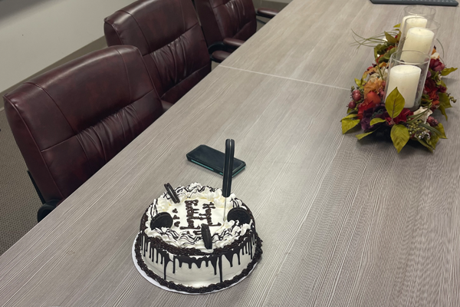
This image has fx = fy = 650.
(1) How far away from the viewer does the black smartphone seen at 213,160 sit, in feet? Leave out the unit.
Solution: 5.1
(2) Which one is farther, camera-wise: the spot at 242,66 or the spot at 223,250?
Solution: spot at 242,66
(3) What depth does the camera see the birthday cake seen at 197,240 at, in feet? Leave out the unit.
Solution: 4.0
